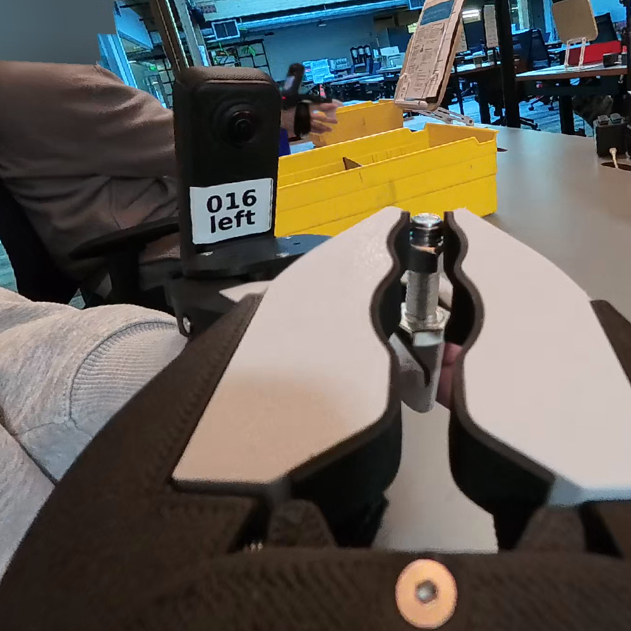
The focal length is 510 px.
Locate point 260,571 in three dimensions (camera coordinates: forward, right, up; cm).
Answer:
(5.9, -0.5, -2.5)

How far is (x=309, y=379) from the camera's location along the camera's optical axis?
0.272 ft

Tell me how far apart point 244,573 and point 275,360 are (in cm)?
3.4

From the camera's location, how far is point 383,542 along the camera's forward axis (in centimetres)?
24.7

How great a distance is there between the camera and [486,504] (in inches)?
3.01

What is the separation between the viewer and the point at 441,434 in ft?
0.966

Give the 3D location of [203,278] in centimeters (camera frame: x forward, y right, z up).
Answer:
(22.6, -4.4, 1.7)

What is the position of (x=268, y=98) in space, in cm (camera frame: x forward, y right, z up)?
(23.0, -2.0, 9.9)

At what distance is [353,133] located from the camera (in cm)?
110.2

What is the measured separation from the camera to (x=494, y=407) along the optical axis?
0.073 meters

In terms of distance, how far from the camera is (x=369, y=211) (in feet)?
1.808

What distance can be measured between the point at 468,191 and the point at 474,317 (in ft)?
1.727

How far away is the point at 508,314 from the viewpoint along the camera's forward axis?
8.8cm

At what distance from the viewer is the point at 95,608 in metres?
0.063

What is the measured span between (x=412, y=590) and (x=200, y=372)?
4.6cm
